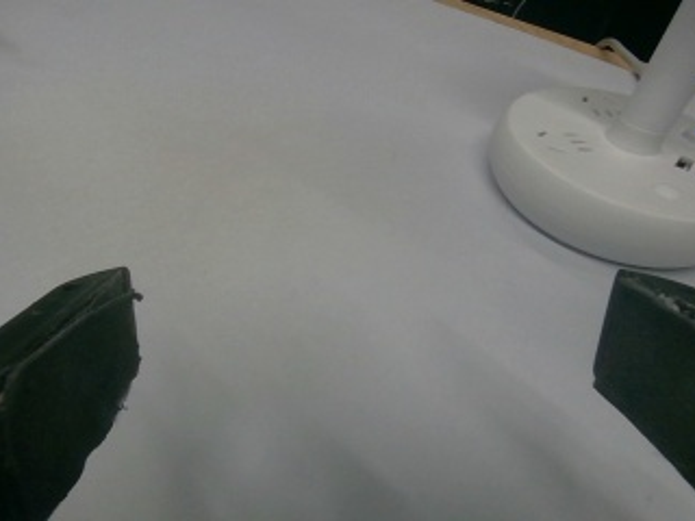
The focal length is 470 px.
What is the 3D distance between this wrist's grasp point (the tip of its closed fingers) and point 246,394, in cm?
5.5

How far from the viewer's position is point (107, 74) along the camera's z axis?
0.899ft

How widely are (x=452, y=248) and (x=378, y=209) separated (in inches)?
1.47

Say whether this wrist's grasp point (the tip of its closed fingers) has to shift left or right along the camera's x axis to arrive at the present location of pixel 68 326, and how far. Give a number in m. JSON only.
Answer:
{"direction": "left", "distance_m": 0.041}

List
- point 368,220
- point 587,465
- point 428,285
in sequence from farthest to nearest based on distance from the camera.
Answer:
1. point 368,220
2. point 428,285
3. point 587,465

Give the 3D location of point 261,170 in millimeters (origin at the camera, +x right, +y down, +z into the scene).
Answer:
(-41, -43, 225)

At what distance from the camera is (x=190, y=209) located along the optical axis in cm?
19.8

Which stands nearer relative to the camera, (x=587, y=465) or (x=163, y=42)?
(x=587, y=465)

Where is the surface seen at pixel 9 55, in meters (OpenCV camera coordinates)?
(-0.209, -0.127, 0.277)

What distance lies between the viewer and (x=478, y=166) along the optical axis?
0.820ft

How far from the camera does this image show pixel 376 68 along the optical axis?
1.066 ft

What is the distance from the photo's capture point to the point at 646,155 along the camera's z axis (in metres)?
0.217

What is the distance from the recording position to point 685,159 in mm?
221

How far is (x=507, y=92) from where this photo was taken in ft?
1.055

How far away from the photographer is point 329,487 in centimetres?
12.6

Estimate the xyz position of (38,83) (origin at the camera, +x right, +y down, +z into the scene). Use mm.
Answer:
(-177, -102, 257)

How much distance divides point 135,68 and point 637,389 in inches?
12.04

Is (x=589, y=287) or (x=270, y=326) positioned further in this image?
(x=589, y=287)

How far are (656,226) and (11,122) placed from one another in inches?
11.68

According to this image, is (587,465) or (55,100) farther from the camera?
(55,100)

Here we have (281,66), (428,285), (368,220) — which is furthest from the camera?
(281,66)

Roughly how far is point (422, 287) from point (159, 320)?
9.7cm

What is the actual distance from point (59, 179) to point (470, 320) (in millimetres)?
184

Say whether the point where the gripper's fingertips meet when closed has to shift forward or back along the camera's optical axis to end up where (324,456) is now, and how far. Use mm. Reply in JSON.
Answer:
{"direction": "forward", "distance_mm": 19}

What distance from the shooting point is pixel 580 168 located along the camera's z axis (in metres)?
0.204

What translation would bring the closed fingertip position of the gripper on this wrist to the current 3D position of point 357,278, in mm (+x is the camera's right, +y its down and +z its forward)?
(2, 1, 69)

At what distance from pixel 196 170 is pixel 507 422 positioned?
167mm
